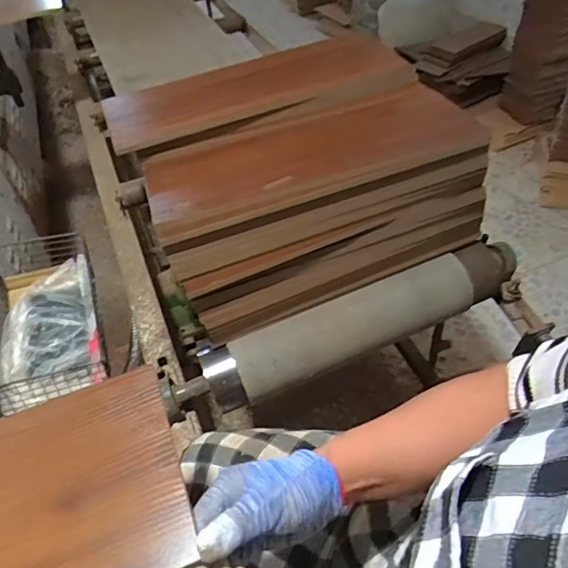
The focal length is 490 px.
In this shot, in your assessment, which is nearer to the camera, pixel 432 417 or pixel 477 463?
pixel 477 463

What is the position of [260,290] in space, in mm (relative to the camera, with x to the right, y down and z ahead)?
(-34, 9, 713)

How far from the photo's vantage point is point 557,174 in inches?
86.96

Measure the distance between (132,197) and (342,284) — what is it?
56.2cm

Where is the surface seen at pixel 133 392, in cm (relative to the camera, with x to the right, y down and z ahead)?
(-12.5, 9.1, 41.2)

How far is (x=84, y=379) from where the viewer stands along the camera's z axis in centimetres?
58.3

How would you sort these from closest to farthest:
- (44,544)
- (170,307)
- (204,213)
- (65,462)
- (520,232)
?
(44,544), (65,462), (204,213), (170,307), (520,232)

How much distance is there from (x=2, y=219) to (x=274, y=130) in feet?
3.330

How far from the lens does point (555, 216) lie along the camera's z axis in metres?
2.105

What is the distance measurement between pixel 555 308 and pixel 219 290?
1471mm

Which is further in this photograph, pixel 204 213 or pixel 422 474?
pixel 204 213

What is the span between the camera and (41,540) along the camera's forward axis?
341 mm

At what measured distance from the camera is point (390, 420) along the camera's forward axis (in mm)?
429

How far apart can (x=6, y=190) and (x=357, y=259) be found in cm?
126.8

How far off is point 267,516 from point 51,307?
1.621 feet

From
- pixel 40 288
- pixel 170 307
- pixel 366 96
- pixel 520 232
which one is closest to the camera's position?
pixel 40 288

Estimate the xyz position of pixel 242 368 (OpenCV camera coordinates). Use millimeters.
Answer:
(-60, 122, 714)

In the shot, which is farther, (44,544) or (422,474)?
(422,474)

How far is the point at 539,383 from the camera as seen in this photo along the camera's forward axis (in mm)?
386

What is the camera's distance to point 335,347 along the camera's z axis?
2.512 ft

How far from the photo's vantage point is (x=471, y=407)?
41.2cm

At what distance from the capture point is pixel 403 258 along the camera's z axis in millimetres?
795

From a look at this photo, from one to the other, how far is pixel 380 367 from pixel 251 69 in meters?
0.974
